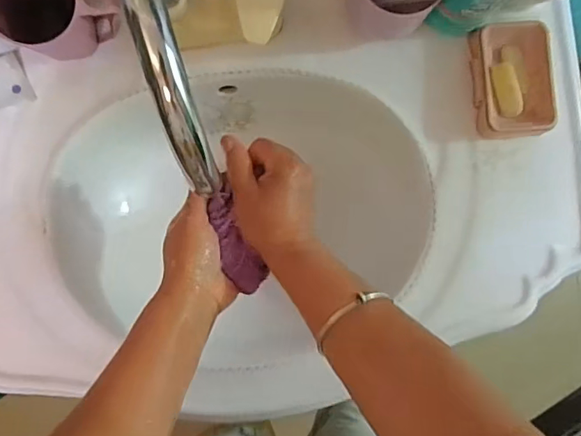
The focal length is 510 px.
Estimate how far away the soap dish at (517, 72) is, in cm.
54.2
